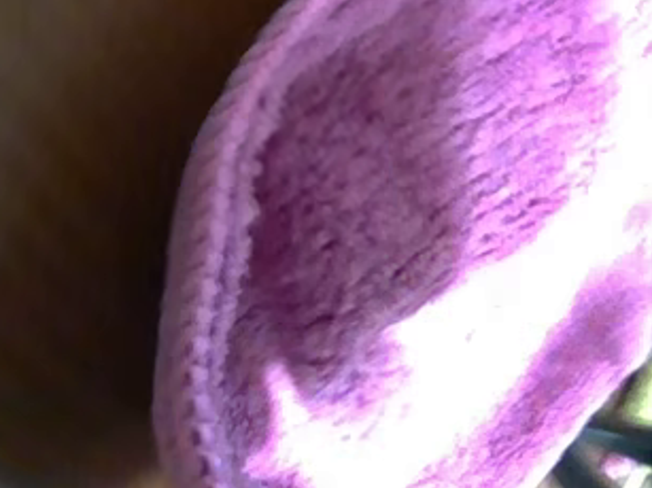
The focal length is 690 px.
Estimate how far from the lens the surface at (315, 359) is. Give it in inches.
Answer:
Depth: 4.2 in.
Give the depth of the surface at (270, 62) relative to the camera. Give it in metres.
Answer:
Around 0.085 m.
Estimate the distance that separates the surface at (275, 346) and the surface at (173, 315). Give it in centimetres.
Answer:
~2.3 cm
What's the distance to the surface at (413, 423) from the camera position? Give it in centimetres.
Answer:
The surface at (413, 423) sits about 14.2 cm away.
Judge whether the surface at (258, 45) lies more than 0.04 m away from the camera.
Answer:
yep
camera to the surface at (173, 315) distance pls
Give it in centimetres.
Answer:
About 8.3 cm from the camera.
